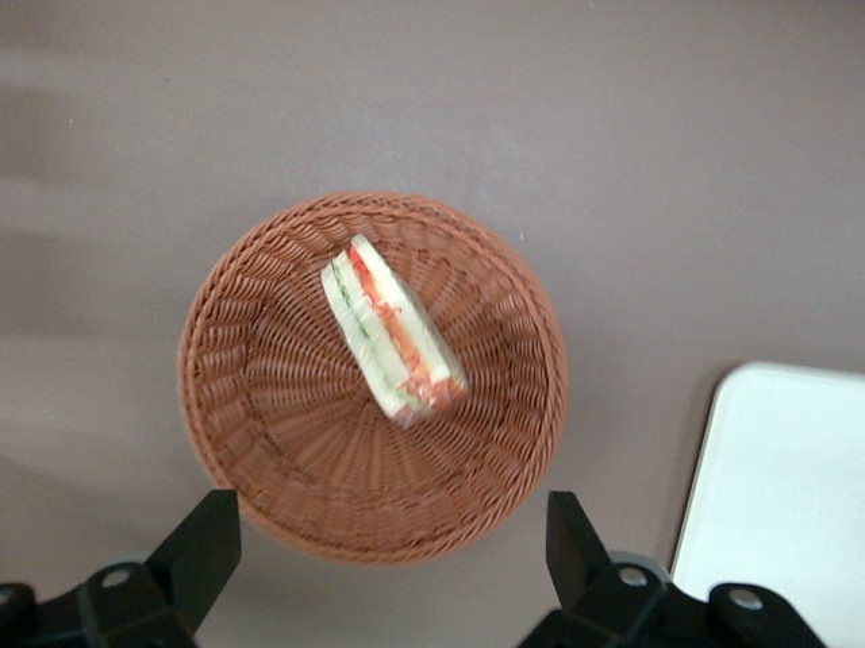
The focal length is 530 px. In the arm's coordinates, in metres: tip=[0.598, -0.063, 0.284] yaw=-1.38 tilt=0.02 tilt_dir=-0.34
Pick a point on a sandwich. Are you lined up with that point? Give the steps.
Sandwich: at (392, 344)
Going straight down, the gripper lands at: (411, 380)
Error right in the image ≈ -0.013 m
Error up in the image ≈ 0.019 m
Image right, in the arm's axes = (cos(yaw), sin(yaw)) = (cos(-1.38), sin(-1.38)) = (0.190, -0.982)
Image up, in the arm's axes = (-sin(yaw), cos(yaw)) = (0.982, 0.190)
Move = error right × image right + error up × image up = -0.013 × (0.190, -0.982) + 0.019 × (0.982, 0.190) = (0.016, 0.016) m
Target = tip + move = (0.598, -0.063) + (0.016, 0.016) = (0.614, -0.047) m
Length of the move = √(0.016² + 0.016²) = 0.023 m
Lined up (within 0.02 m)? 0.023 ≥ 0.02, so no
